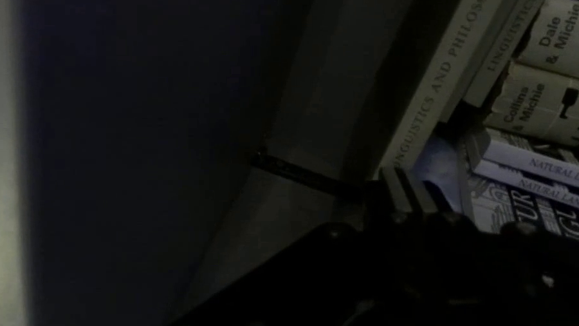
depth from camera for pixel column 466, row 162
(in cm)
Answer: 19.5
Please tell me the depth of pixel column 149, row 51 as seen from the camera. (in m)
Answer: 0.090
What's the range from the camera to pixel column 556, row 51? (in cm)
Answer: 16.5
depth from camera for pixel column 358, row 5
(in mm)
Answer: 325
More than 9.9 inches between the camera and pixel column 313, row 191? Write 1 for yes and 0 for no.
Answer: 1
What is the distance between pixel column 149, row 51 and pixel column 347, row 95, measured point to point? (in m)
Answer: 0.285
